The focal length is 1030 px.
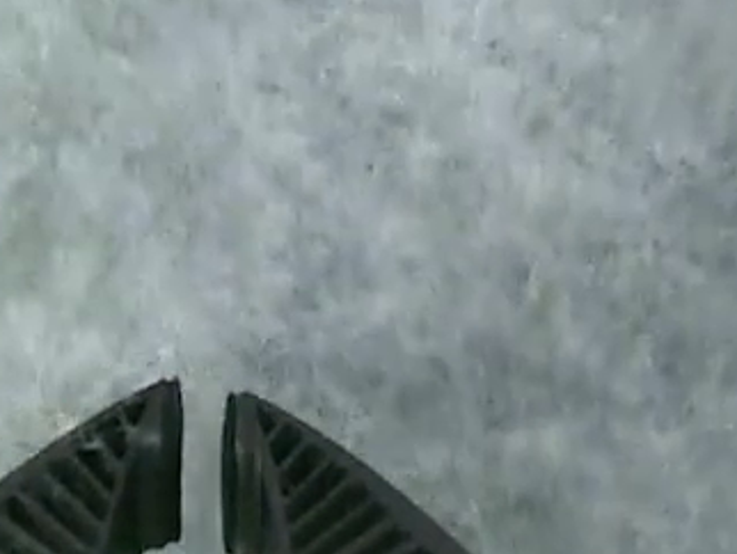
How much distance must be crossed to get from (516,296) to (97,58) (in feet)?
0.265

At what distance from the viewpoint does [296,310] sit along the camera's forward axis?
0.561 feet

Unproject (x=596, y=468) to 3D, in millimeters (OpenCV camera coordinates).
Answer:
(37, 31, 174)

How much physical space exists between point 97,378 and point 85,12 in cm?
6.1

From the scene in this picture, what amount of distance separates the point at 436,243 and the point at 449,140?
18mm

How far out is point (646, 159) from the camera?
18.2 cm

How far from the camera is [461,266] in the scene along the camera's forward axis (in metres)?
0.175

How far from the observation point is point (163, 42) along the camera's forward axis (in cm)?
17.2

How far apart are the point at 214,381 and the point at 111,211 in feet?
0.107

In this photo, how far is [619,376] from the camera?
0.580 feet

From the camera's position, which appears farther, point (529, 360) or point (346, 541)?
point (529, 360)

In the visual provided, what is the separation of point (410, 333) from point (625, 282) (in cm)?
3.8

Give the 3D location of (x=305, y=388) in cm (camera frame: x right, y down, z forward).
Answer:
(-1.0, 1.8, 17.0)

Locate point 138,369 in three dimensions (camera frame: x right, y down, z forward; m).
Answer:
(-0.037, 0.015, 0.163)

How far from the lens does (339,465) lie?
117mm

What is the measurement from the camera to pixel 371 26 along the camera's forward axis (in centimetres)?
17.8

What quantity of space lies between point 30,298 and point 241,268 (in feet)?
0.113

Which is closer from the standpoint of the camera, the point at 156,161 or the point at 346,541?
the point at 346,541

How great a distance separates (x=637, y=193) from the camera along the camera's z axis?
181 millimetres

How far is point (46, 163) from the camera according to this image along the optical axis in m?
0.165

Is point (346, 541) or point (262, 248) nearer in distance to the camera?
point (346, 541)
